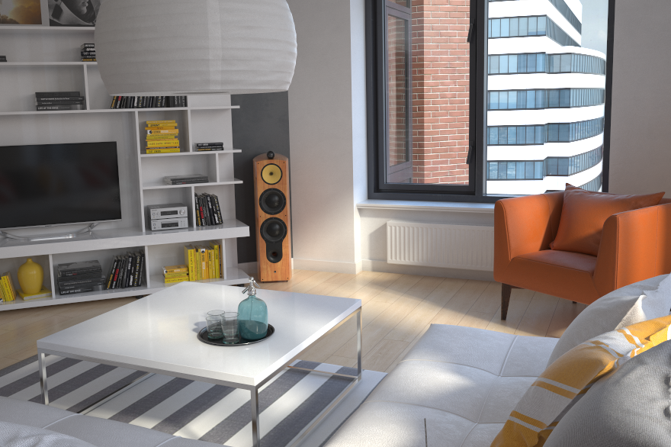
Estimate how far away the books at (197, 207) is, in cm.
551.0
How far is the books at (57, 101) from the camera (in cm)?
510.6
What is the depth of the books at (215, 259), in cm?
553.7
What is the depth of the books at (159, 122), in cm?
539.2
